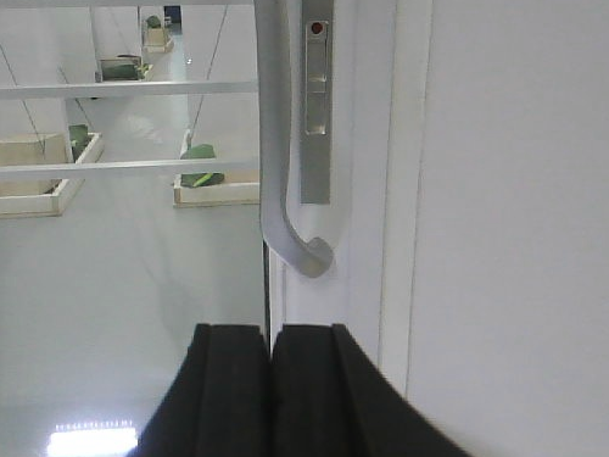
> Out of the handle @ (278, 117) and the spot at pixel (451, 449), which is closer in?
The spot at pixel (451, 449).
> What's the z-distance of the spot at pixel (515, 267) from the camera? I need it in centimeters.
59 centimeters.
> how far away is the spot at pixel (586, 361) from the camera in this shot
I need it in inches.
23 inches.
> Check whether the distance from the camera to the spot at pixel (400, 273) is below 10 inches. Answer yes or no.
No.
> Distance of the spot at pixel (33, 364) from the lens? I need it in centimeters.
175 centimeters.
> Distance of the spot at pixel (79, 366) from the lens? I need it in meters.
1.74 meters.
